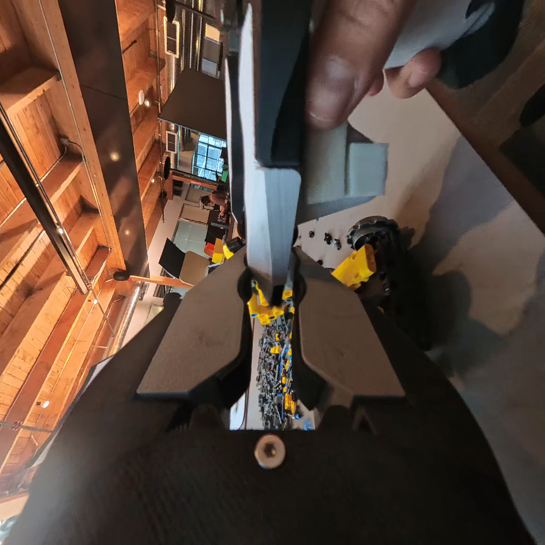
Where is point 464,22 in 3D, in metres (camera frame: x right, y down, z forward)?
(0.078, -0.102, 0.104)

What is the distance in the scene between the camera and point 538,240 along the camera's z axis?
0.114 m

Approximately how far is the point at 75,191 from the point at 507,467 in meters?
6.254

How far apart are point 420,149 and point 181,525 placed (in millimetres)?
247

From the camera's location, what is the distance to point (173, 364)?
7.1cm

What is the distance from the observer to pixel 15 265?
11.975ft

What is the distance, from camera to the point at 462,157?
0.161m

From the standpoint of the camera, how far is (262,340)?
1.812ft

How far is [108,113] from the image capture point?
3.784m

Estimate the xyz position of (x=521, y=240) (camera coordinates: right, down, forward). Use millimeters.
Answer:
(118, -15, 121)

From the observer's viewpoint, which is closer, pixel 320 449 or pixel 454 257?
pixel 320 449

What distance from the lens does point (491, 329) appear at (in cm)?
12.6

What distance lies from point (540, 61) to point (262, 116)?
3.358 feet

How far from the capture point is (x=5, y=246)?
3164 mm

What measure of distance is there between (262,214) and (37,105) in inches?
202.54

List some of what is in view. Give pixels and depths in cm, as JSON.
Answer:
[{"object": "model", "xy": [354, 269], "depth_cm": 18.3}]

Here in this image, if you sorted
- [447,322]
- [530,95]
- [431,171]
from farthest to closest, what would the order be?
[530,95], [431,171], [447,322]

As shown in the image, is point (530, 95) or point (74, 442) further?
point (530, 95)
